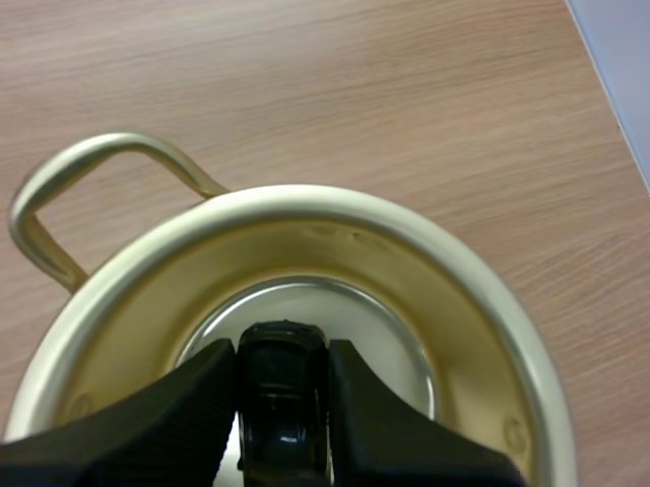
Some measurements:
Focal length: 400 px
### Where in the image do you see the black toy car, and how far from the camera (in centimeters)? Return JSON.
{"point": [282, 391], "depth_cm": 10.8}

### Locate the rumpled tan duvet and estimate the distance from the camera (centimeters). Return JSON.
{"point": null, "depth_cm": null}

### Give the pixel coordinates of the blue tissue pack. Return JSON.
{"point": null}

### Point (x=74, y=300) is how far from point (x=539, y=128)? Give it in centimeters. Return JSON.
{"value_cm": 22.6}

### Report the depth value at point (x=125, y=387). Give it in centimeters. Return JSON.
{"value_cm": 14.2}

